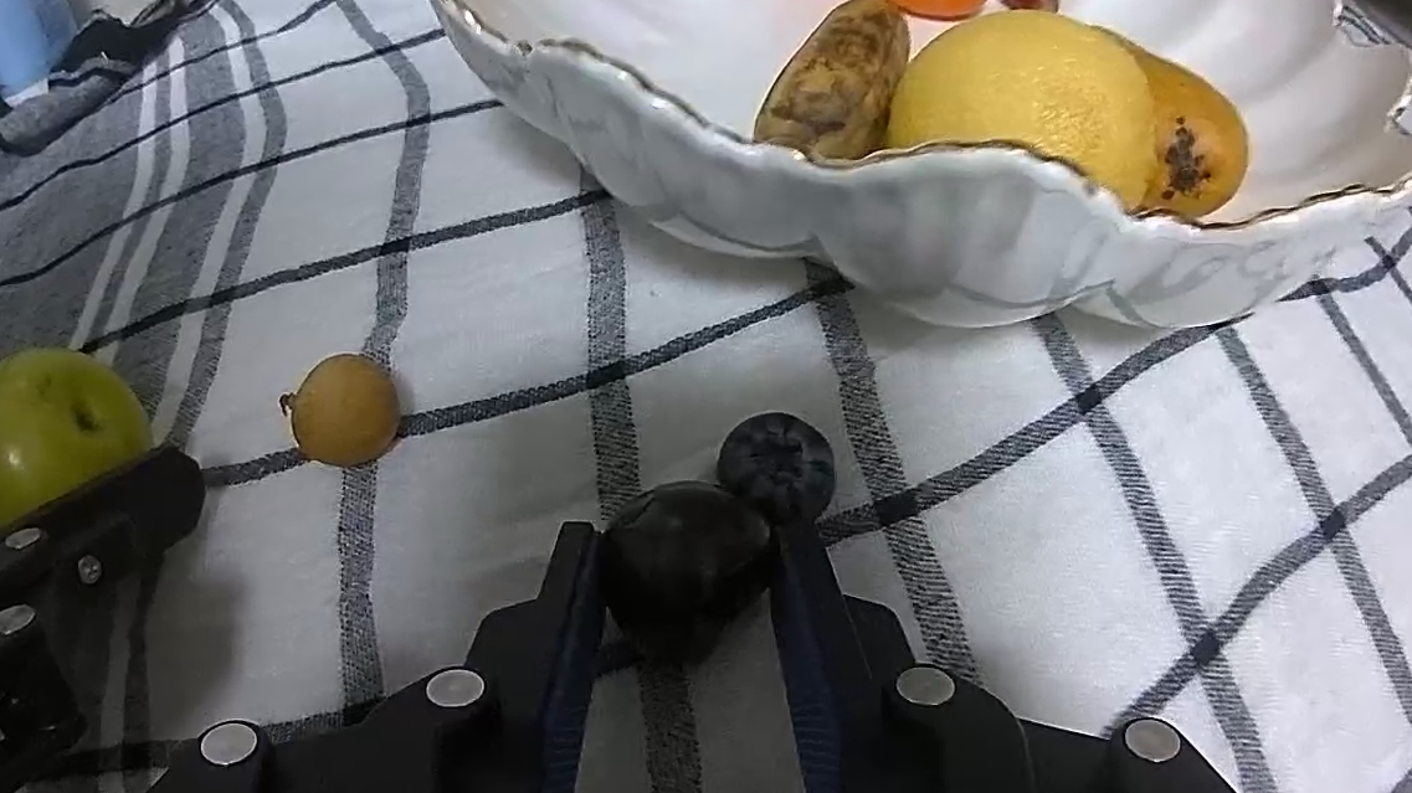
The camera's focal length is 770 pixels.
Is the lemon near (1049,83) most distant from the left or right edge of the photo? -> Left.
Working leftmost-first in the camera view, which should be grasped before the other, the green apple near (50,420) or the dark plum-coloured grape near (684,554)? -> The green apple.
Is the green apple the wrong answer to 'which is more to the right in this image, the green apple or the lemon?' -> Yes.
